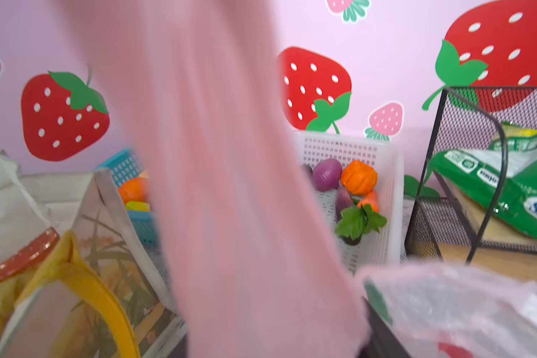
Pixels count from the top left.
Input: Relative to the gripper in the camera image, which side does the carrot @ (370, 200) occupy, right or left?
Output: right
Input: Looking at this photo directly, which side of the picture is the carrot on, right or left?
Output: right
